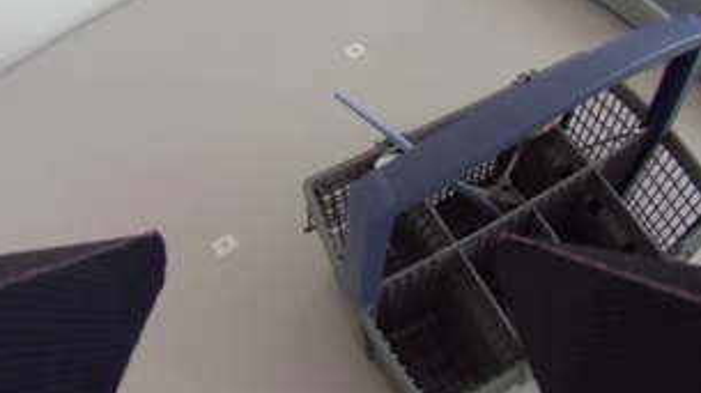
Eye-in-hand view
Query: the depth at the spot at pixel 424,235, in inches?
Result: 12 inches
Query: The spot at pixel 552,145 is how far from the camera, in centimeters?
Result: 32 centimeters
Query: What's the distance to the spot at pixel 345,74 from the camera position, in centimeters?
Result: 49 centimeters
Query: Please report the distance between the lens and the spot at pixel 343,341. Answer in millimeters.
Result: 363 millimeters
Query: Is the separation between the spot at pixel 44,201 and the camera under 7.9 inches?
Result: no
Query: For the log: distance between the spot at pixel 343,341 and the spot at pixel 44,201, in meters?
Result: 0.31 meters
